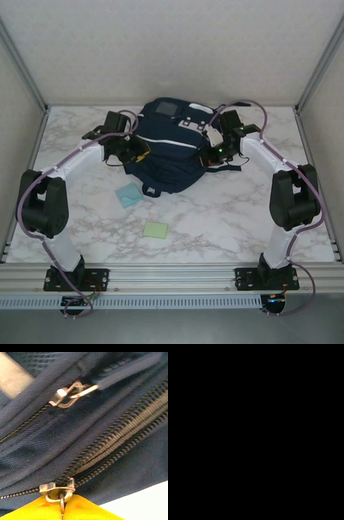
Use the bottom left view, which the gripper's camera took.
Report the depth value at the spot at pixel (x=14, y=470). 8.6 cm
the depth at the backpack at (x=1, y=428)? 7.5 cm
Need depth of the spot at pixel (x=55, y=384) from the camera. 7.3 cm
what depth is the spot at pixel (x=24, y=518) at 7.0 cm
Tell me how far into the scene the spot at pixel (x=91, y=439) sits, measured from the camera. 8.6 cm
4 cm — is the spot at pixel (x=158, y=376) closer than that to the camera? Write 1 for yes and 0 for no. 0
